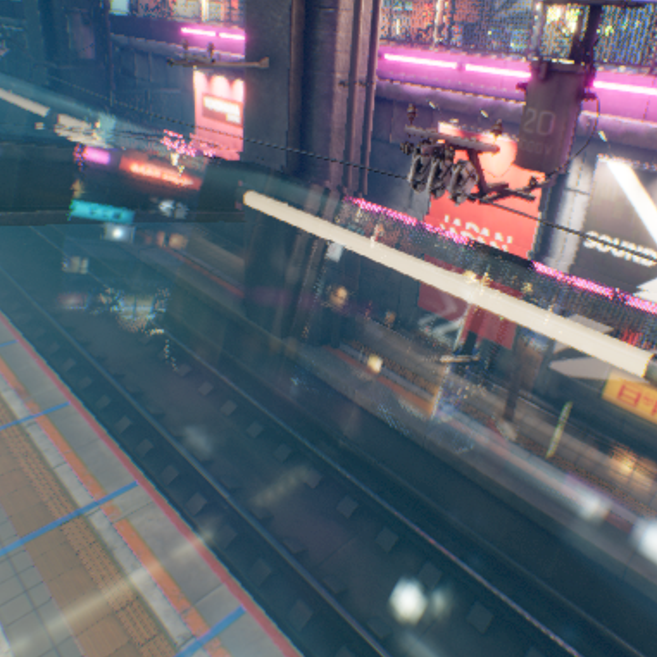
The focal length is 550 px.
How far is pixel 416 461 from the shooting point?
38.3 feet

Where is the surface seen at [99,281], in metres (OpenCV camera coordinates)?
(-7.39, -1.66, 18.77)

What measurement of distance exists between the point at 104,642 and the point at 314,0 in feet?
36.1

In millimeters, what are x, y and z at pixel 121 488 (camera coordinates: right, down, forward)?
(-3351, 2553, 9941)

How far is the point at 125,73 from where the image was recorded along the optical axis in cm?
2176

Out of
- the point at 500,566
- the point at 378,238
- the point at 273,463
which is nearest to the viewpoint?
the point at 500,566

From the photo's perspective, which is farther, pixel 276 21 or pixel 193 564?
pixel 276 21

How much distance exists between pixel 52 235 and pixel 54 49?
23.2 feet

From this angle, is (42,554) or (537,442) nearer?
(42,554)

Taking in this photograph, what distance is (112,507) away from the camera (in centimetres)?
960

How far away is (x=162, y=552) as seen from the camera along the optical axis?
8.91 m

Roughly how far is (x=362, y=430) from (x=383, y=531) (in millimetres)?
2433

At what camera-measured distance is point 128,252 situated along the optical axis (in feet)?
64.4

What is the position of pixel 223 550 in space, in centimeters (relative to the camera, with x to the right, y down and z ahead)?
(-176, 377, 1044)

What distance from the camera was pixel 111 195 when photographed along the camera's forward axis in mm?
2512

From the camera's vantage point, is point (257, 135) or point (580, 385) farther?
point (257, 135)

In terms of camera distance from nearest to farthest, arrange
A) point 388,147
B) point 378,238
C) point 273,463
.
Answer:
1. point 273,463
2. point 388,147
3. point 378,238

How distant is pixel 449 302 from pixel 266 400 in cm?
511

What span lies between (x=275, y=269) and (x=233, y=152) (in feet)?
33.7

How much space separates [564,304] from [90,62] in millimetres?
23207

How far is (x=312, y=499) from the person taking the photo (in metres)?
11.5

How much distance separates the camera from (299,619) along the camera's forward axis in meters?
9.32

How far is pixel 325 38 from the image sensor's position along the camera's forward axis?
10.5 m
